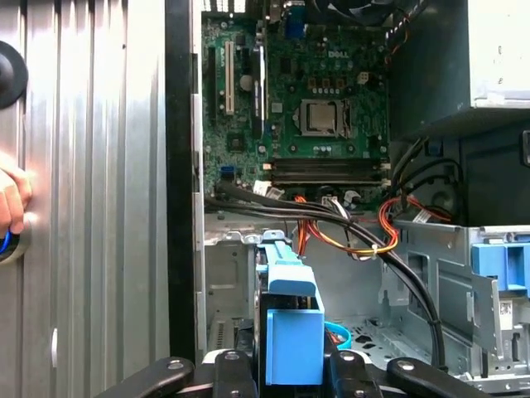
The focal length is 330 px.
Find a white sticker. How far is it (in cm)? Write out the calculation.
Position in the image: (507, 306)
Edges: (505, 301), (505, 329)
Span in pixels = 329 − 301 = 28 px
Physical span ≈ 2.4 cm
Depth = focal length × physical span / span in pixels = 330 × 2.4 / 28 = 28.3 cm
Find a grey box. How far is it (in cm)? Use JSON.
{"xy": [460, 76], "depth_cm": 29.4}
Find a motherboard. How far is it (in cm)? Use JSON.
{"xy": [295, 95], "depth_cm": 41.1}
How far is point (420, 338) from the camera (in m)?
0.356
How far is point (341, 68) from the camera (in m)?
0.416
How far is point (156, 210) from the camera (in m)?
0.412
